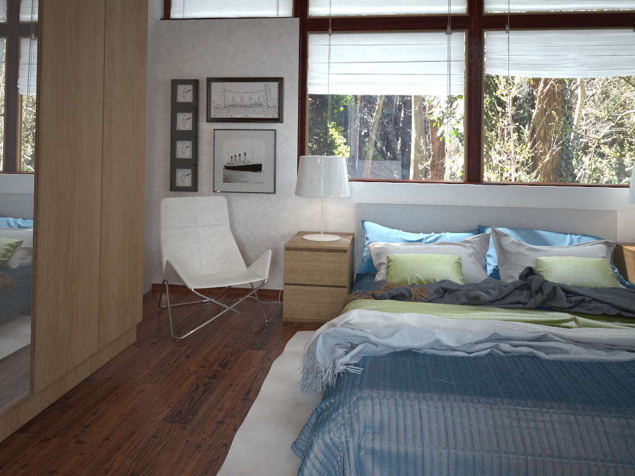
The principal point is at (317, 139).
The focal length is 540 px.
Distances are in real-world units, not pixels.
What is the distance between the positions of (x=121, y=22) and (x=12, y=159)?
0.98 meters

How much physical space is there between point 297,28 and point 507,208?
6.88 ft

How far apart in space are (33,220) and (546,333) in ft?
6.96

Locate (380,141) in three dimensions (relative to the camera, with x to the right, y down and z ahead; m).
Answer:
(0.50, 0.01, 4.30)

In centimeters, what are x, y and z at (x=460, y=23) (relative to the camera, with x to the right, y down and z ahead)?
(112, -91, 422)

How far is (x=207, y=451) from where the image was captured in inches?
81.1

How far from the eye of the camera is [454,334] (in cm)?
236

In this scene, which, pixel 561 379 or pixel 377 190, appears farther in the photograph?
pixel 377 190

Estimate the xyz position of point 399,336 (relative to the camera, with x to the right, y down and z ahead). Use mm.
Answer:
(339, 819, 2248)

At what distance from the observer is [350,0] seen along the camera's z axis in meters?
4.32

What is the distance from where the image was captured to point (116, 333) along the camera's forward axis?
2623 mm

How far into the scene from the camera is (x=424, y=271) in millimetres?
3261

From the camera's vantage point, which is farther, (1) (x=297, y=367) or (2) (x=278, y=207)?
(2) (x=278, y=207)

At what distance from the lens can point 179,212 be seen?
380cm

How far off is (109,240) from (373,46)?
2561mm

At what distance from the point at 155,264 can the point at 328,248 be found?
163cm

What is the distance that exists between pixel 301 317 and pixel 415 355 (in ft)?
4.70

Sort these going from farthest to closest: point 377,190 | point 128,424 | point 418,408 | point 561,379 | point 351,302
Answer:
point 377,190, point 351,302, point 128,424, point 561,379, point 418,408

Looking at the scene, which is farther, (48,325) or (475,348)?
(475,348)

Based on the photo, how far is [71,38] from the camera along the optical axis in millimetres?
2220

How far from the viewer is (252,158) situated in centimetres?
425

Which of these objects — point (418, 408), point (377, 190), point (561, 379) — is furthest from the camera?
point (377, 190)

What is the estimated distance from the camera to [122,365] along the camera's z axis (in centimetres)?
286
